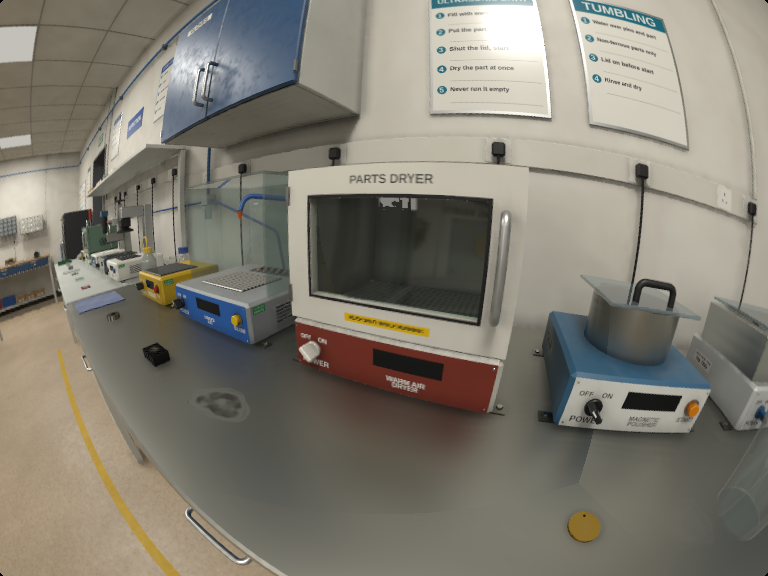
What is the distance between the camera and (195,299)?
60.3 cm

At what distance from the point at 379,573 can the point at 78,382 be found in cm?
271.0

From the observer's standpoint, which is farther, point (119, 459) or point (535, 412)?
point (119, 459)

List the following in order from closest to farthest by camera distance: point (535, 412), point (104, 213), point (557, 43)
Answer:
point (535, 412)
point (557, 43)
point (104, 213)

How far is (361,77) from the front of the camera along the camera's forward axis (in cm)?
70.1

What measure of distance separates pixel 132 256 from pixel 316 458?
1.496m

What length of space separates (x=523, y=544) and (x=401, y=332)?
0.999 ft

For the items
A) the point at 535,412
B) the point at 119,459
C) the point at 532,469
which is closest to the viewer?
the point at 532,469

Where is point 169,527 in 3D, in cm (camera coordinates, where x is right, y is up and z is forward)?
(-87.2, -97.3, 63.9)

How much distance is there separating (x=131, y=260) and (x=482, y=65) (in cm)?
160.7

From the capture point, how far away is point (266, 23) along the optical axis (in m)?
0.465

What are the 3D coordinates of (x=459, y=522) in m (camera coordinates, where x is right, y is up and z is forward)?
(0.074, -0.229, 0.209)

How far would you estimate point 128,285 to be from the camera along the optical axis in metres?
0.947

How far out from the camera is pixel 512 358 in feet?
1.752

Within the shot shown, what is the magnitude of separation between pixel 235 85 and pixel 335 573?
922mm

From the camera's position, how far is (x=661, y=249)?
1.613 ft

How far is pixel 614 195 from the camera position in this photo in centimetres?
52.4

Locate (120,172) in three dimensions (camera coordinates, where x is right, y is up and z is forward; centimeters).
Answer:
(-171.1, 75.0, 120.3)

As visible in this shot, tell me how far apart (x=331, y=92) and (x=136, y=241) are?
206.1 cm

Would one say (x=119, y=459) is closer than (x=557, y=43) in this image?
No

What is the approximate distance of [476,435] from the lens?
13.16 inches

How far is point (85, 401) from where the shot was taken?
1121 mm

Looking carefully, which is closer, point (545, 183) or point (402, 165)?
point (402, 165)
